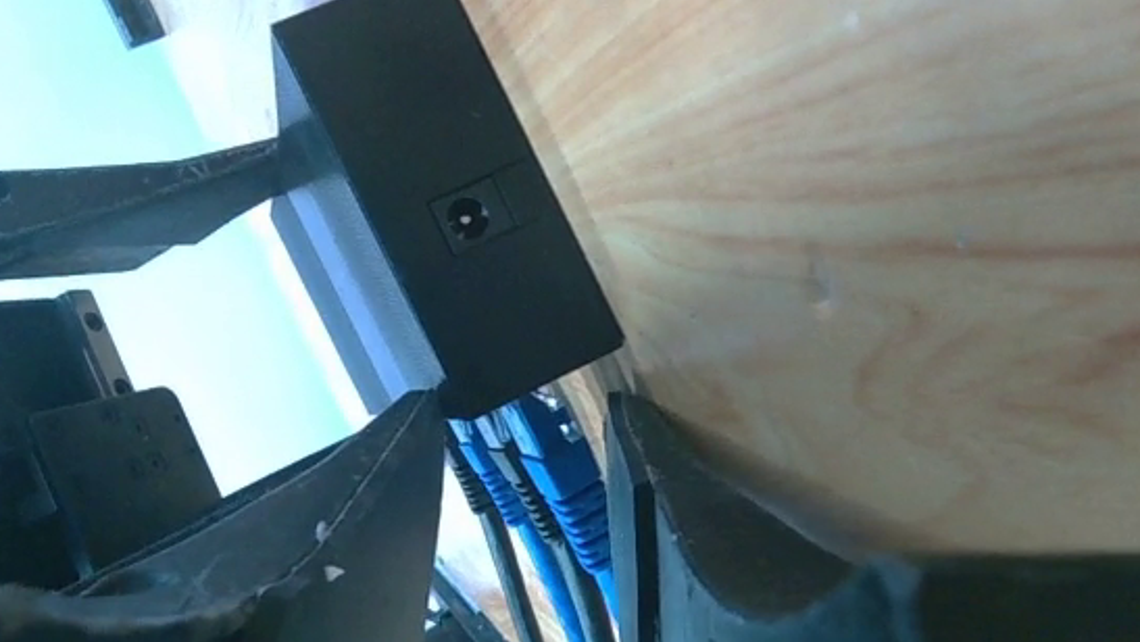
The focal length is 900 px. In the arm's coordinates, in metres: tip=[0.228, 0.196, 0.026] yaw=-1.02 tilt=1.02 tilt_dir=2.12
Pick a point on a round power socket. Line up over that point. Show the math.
Round power socket: pixel (474, 217)
Going straight down, the gripper lands at: (600, 372)
Error right in the image ~ -0.016 m
Error up in the image ~ 0.032 m
Image right, in the arm's axes = (cos(yaw), sin(yaw)) = (cos(-1.02), sin(-1.02)) = (0.523, -0.852)
Image up, in the arm's axes = (-sin(yaw), cos(yaw)) = (0.852, 0.523)
Move = error right * image right + error up * image up = -0.016 * (0.523, -0.852) + 0.032 * (0.852, 0.523) = (0.019, 0.030) m
Target = tip + move = (0.228, 0.196) + (0.019, 0.030) = (0.247, 0.226) m
Length of the move = sqrt(0.019**2 + 0.030**2) = 0.036 m
Lined up before moving (within 0.02 m)? 0.036 >= 0.02, so no
